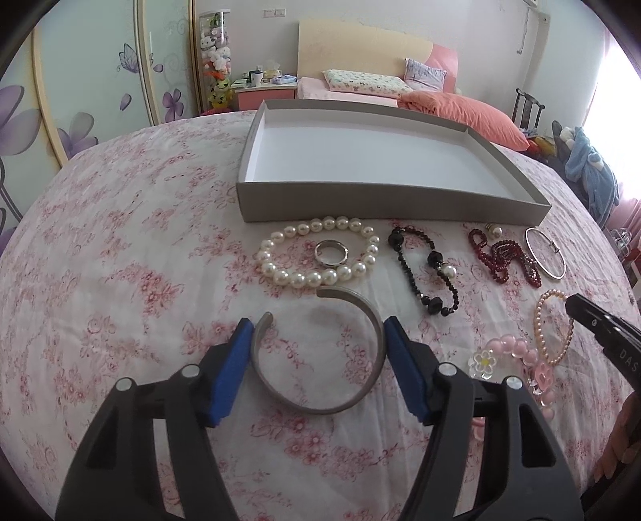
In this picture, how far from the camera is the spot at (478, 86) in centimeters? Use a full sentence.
The camera sees the spot at (478, 86) at a depth of 168.5 centimetres.

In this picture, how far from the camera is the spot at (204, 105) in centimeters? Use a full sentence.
The camera sees the spot at (204, 105) at a depth of 167.8 centimetres.

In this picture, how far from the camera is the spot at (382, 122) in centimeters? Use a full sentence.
The camera sees the spot at (382, 122) at a depth of 30.0 centimetres.

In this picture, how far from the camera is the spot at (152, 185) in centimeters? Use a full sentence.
The camera sees the spot at (152, 185) at a depth of 19.9 centimetres.

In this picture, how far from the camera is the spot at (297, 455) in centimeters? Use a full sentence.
The camera sees the spot at (297, 455) at a depth of 8.6 centimetres.

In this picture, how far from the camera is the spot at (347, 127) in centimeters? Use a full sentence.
The camera sees the spot at (347, 127) at a depth of 28.7 centimetres.

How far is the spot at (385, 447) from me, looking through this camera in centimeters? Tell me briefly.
The camera depth at the spot at (385, 447) is 8.9 centimetres.

